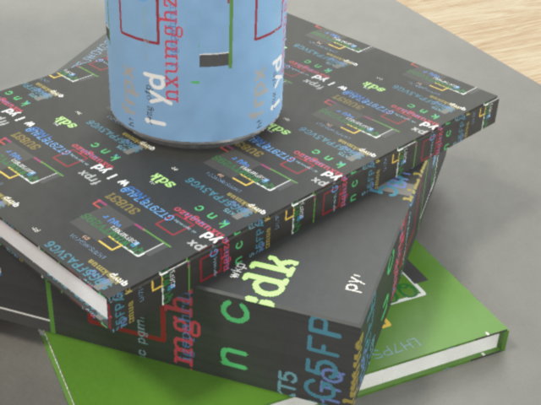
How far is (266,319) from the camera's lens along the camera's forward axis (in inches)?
11.51

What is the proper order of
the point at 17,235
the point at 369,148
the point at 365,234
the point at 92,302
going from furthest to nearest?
the point at 369,148, the point at 365,234, the point at 17,235, the point at 92,302

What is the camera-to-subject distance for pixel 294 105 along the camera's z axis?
1.235 feet

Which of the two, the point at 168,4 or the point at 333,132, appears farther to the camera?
the point at 333,132

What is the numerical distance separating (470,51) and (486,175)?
151 millimetres

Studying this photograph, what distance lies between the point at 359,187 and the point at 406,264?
48 mm

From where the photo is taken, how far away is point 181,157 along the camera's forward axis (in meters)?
0.34

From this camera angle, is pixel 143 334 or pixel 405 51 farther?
pixel 405 51

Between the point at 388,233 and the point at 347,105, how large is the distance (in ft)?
0.24

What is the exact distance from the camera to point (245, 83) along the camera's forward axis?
1.089 ft

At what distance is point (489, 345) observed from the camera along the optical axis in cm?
34.4

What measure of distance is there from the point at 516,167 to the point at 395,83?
0.10 m

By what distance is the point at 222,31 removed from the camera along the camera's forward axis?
31.7cm

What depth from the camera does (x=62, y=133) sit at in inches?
13.76

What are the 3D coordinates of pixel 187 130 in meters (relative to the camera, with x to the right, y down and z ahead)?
(-0.030, -0.026, 0.335)

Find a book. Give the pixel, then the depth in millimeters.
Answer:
[212, 203], 313 millimeters

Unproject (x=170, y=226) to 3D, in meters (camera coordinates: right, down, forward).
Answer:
(-0.032, 0.008, 0.301)

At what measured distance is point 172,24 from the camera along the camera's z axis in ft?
1.03
